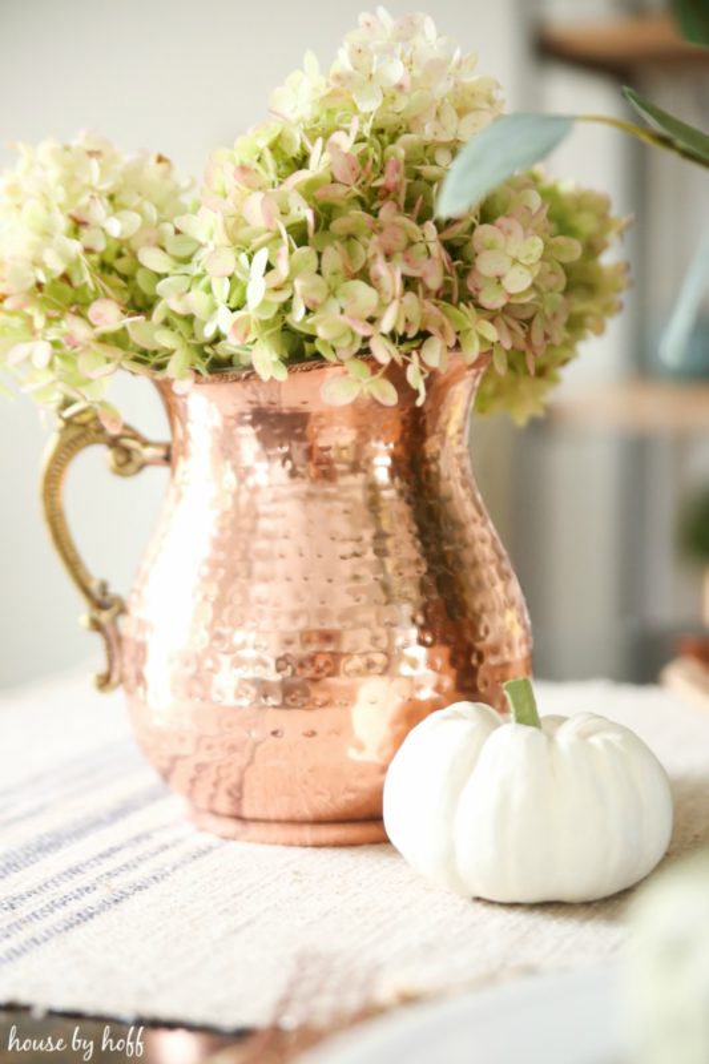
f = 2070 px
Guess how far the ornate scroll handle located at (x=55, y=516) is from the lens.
Approximately 0.900 meters
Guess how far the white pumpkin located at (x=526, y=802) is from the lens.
Approximately 0.740 meters
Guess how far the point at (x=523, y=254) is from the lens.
Approximately 0.783 meters
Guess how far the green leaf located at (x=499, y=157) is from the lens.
Approximately 0.696 meters
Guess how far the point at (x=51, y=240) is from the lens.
Approximately 0.809 meters
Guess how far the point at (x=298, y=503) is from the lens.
Approximately 0.820 meters
